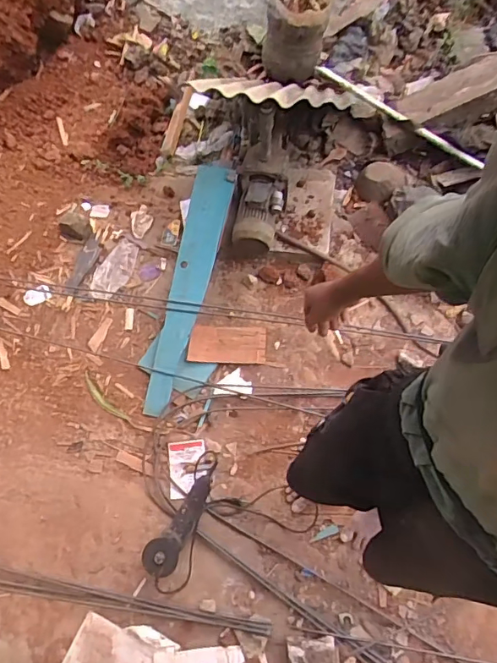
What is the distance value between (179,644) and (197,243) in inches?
46.97

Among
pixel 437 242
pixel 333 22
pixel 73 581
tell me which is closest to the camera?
pixel 437 242

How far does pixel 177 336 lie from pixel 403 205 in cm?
94.0

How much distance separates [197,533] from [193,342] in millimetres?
591

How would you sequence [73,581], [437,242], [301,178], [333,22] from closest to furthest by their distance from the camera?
[437,242] < [73,581] < [301,178] < [333,22]

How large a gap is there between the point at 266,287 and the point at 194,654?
1.122m

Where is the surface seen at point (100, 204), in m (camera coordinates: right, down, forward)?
(-0.586, -0.503, 1.957)

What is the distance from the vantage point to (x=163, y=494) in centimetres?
148.3

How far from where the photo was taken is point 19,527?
1453 millimetres

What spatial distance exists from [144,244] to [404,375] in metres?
1.362

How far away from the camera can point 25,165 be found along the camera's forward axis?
201.3 centimetres

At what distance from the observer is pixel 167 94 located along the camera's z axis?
215.3cm

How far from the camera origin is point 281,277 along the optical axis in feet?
5.789

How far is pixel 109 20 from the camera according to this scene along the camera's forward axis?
229.8 centimetres

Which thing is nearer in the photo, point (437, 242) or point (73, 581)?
point (437, 242)

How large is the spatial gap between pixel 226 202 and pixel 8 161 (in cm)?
97.7

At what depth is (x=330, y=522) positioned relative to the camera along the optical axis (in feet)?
4.676

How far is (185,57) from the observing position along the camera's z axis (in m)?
2.301

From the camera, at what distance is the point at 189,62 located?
89.63 inches

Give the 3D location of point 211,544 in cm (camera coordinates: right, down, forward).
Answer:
(-10.5, 60.5, 140.8)

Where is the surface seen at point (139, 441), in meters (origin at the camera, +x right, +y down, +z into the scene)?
(-0.345, 0.347, 1.570)

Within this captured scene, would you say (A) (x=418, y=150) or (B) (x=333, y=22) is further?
(B) (x=333, y=22)

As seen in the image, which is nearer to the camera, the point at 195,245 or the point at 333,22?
the point at 195,245
